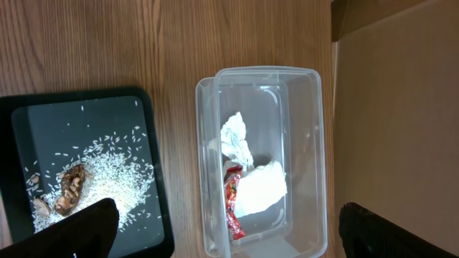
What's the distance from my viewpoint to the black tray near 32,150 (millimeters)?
314 millimeters
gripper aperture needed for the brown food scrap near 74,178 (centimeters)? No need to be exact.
3 centimeters
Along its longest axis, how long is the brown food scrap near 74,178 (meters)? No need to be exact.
0.07 meters
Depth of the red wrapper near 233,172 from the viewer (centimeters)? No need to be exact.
38 centimeters
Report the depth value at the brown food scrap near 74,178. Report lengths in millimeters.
320 millimeters
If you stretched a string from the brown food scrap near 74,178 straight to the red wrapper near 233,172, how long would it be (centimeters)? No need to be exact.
23 centimeters
